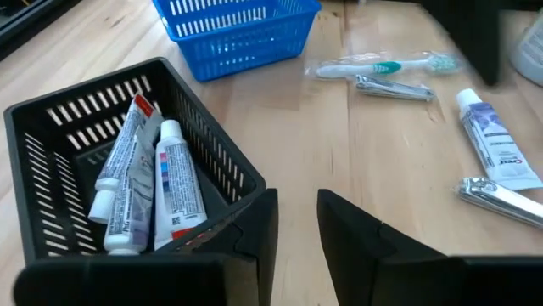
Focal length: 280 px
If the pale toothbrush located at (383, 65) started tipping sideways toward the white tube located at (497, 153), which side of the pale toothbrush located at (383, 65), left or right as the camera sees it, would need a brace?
Right
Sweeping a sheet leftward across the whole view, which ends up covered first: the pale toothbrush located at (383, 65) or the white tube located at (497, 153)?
The white tube
